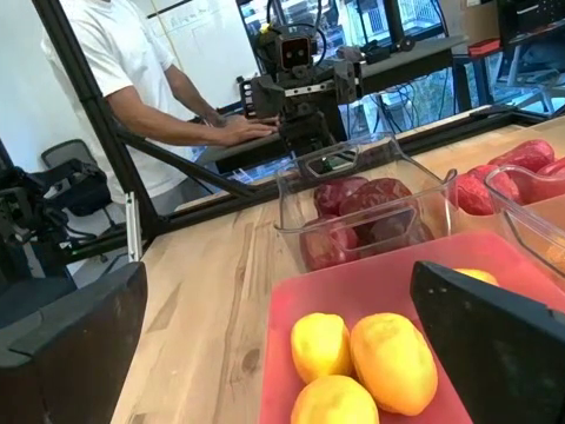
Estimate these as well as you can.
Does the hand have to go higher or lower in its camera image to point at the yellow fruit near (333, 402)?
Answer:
down
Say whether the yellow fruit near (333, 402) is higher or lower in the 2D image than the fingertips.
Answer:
lower
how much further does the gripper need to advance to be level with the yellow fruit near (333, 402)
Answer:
0.077 m
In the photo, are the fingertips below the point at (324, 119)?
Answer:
yes
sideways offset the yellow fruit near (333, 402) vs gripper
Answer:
right 0.038 m
